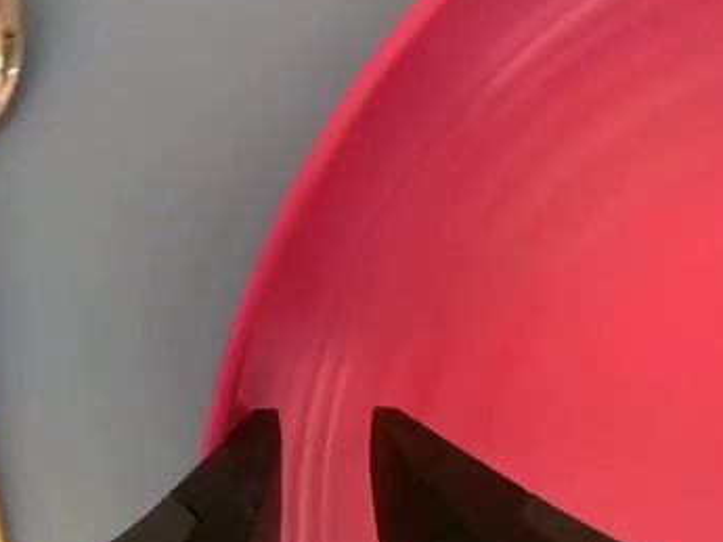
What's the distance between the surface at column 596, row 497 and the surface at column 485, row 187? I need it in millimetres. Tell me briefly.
Straight line: 72 millimetres.
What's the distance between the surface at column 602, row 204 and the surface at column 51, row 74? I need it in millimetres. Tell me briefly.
Straight line: 111 millimetres.
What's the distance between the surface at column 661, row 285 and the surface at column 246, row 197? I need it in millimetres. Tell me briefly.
Straight line: 87 millimetres.
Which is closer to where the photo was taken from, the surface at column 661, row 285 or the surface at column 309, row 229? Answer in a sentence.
The nearer one is the surface at column 309, row 229.
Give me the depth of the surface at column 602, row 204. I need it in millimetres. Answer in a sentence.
That's 145 millimetres.
